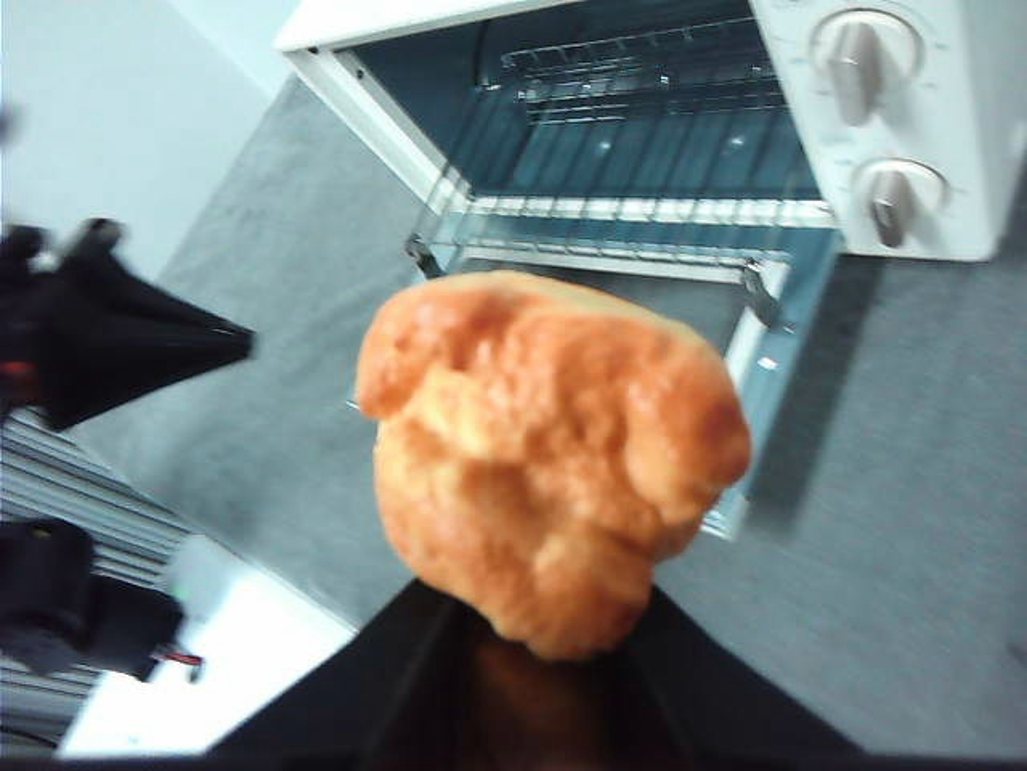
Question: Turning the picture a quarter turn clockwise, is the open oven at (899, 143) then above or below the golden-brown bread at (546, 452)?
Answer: below

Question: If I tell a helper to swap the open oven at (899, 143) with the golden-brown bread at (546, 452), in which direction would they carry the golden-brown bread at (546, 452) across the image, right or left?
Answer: right

